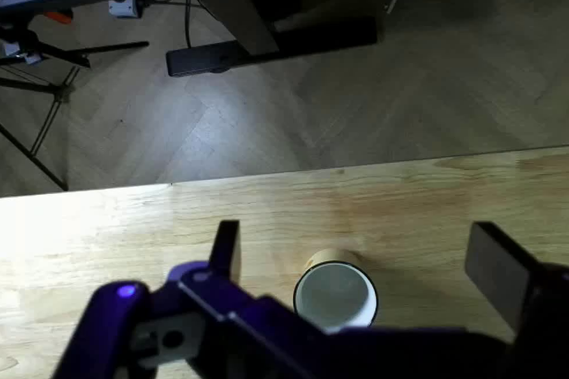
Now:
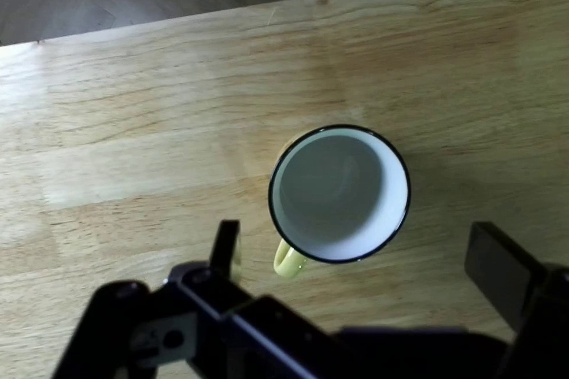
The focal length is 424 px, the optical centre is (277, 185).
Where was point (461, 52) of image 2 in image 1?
[431, 208]
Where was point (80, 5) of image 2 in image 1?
[182, 96]
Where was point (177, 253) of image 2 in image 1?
hidden
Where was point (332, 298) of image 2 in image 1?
hidden
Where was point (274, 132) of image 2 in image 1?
[306, 248]
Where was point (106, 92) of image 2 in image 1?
[206, 215]
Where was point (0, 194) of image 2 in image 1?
[138, 268]
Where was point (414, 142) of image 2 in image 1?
[397, 262]
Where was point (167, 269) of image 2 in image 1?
hidden
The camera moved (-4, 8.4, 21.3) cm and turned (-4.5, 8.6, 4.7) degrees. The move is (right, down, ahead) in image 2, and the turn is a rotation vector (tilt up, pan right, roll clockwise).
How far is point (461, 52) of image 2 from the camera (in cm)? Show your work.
Same point in image 1: (431, 208)
Lens distortion: small
Corrected for the turn = (431, 208) rotated by (4.5, -8.6, -4.7) degrees = (362, 165)
Shift in y = 165 - 52 = 113 px
Pixels from centre = 165 - 185 = -20 px
Depth = (focal length * move down - pixels from centre * move ahead) / shift = (424 * 8.4 - (-20) * 21.3) / 113 = (3561.6 - (-426)) / 113 = 3987.6 / 113 = 35.3 cm
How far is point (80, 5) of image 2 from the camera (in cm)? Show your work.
Same point in image 1: (182, 96)
Lens distortion: small
Corrected for the turn = (182, 96) rotated by (4.5, -8.6, -4.7) degrees = (101, 67)
Shift in y = 67 - 5 = 62 px
Pixels from centre = 67 - 185 = -118 px
Depth = (focal length * move down - pixels from centre * move ahead) / shift = (424 * 8.4 - (-118) * 21.3) / 62 = (3561.6 - (-2513.4)) / 62 = 6075 / 62 = 98.0 cm
